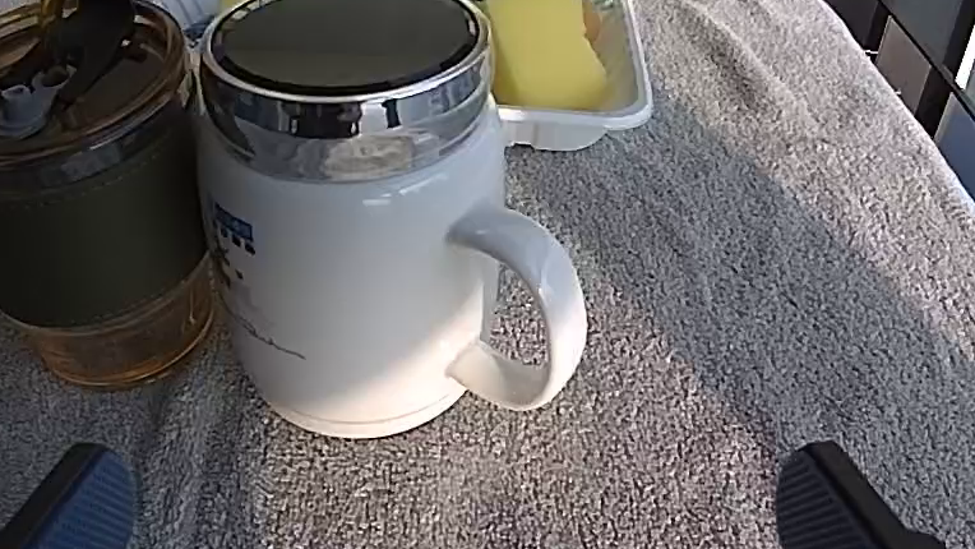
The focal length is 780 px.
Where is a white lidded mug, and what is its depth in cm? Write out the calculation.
Location: (361, 258)
Endpoints: (209, 241), (505, 170)
Span in the image = √((505 − 209)² + (241 − 170)²) = 304 px
True span ≈ 8.1 cm
Depth = focal length × true span / span in the image = 780 × 8.1 / 304 = 20.8 cm
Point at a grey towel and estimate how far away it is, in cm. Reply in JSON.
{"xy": [770, 258], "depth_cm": 31.0}
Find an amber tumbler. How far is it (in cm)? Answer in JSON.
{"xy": [68, 220], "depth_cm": 19.4}
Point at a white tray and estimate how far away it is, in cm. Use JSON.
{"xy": [629, 105], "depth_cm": 33.8}
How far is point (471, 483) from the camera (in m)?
0.229
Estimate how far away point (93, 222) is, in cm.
19.9
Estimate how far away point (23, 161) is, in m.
0.181
